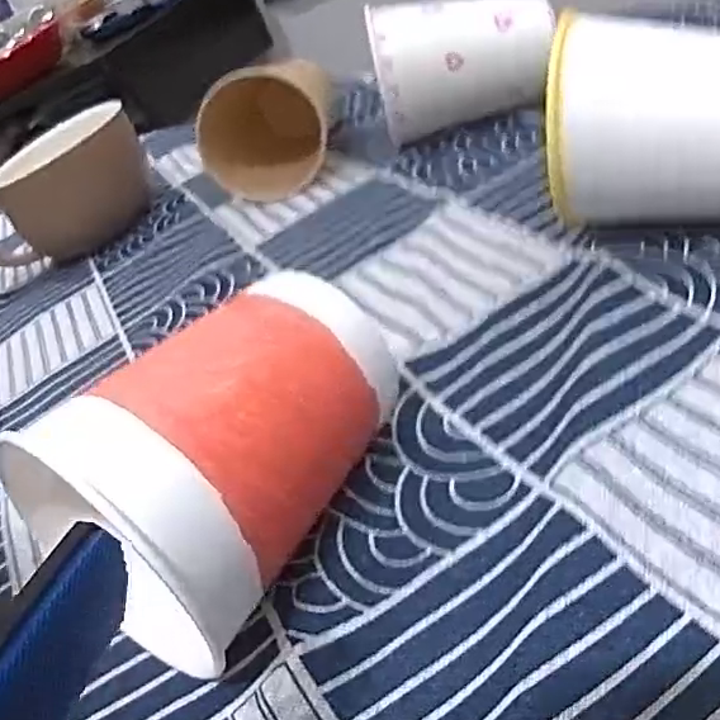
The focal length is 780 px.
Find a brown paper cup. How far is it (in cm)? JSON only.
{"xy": [263, 119], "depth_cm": 41.1}
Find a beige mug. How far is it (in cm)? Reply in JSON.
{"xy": [72, 189], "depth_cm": 41.2}
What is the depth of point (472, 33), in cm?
35.8
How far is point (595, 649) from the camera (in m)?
0.15
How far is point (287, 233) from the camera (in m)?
0.36
